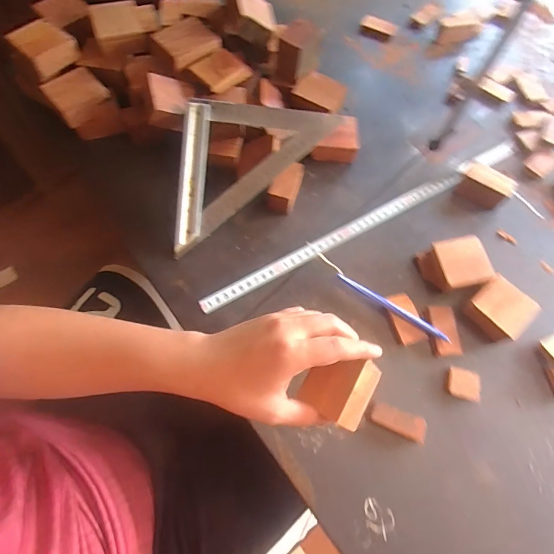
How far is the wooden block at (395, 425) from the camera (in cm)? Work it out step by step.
Opposite edges: (371, 408), (426, 433)
Actual size ~ 6.1 cm
Size in pixels = sqrt((426 - 371)**2 + (433 - 408)**2) = 60 px
Focal length ~ 390 px
Distance from the camera = focal length * actual size / size in pixels = 390 * 6.1 / 60 = 39.6 cm
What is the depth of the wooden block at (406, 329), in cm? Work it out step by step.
Opposite edges: (394, 294), (414, 344)
Actual size ~ 6.1 cm
Size in pixels = sqrt((414 - 394)**2 + (344 - 294)**2) = 54 px
Distance from the camera = focal length * actual size / size in pixels = 390 * 6.1 / 54 = 44.1 cm
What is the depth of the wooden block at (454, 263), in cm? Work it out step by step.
Opposite edges: (419, 272), (488, 255)
Actual size ~ 8.4 cm
Size in pixels = sqrt((488 - 419)**2 + (272 - 255)**2) = 71 px
Distance from the camera = focal length * actual size / size in pixels = 390 * 8.4 / 71 = 46.1 cm
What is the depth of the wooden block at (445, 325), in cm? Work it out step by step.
Opposite edges: (437, 305), (447, 356)
Actual size ~ 5.8 cm
Size in pixels = sqrt((447 - 437)**2 + (356 - 305)**2) = 52 px
Distance from the camera = focal length * actual size / size in pixels = 390 * 5.8 / 52 = 43.5 cm
